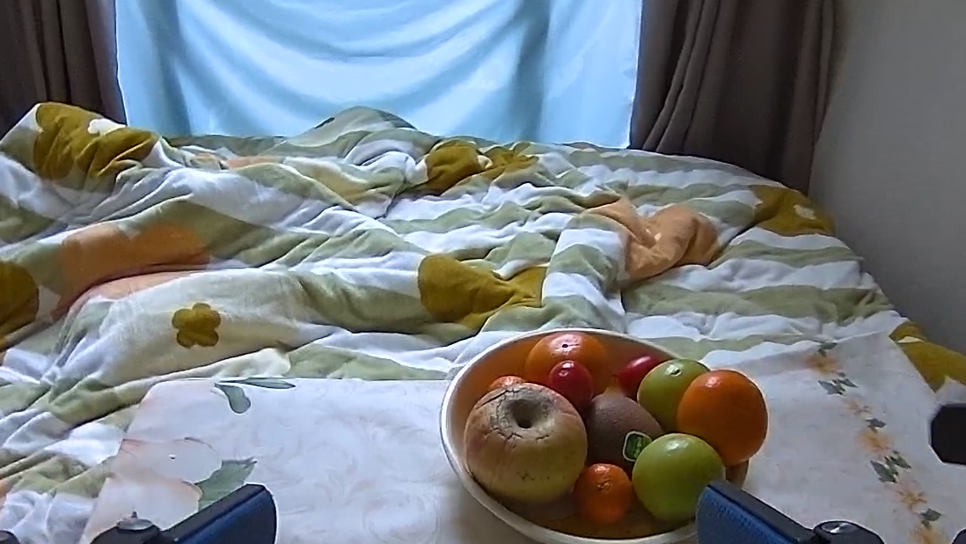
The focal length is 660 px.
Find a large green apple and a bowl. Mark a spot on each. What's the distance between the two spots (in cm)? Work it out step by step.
Large green apple: pixel (673, 470), depth ≈ 35.0 cm
Bowl: pixel (552, 525), depth ≈ 36.5 cm
Difference in the image plane ≈ 7.4 cm
Depth difference = 36.5 − 35.0 = 1.5 cm
Total distance = √(difference in the image plane² + depth difference²) = √(7.4² + 1.5²) = 7.6 cm
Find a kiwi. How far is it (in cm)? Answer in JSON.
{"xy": [615, 415], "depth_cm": 39.5}
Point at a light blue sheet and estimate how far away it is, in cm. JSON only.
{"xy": [487, 13], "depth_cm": 144.2}
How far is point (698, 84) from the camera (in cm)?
139.1
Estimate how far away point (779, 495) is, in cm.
40.6
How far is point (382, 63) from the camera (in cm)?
148.7
